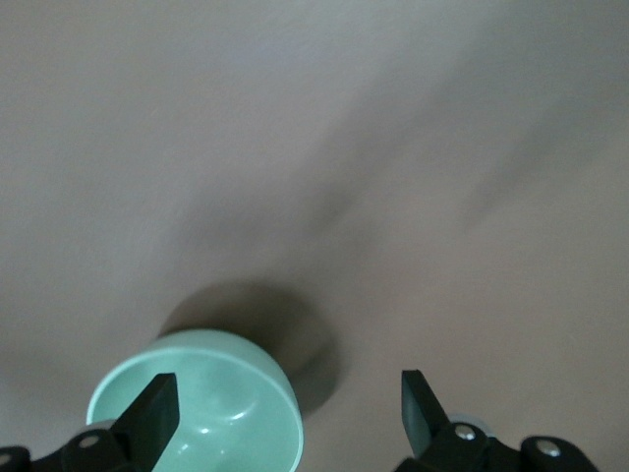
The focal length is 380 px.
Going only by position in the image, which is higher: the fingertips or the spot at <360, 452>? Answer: The fingertips.
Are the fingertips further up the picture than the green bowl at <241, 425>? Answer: Yes.
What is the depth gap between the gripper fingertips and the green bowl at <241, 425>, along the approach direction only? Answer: 3.9 in.
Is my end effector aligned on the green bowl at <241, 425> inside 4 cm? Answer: No.
